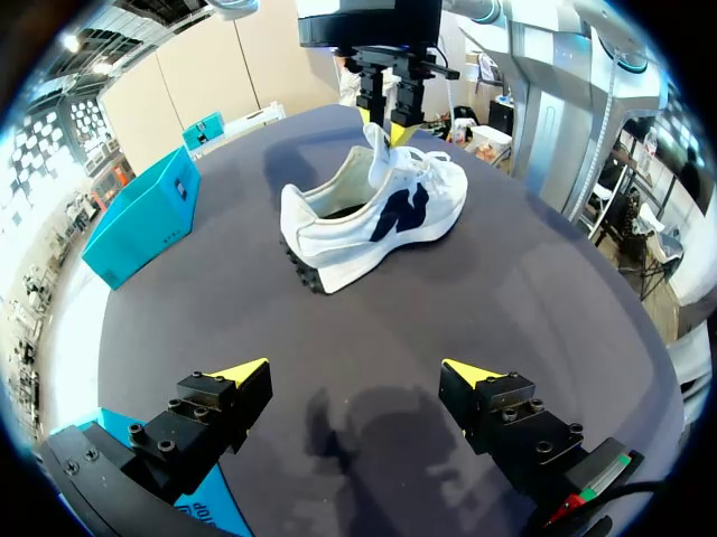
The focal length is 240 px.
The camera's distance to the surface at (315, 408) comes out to twenty centimetres.
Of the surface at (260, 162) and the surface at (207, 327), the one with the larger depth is the surface at (260, 162).
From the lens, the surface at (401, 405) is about nineteen centimetres away.
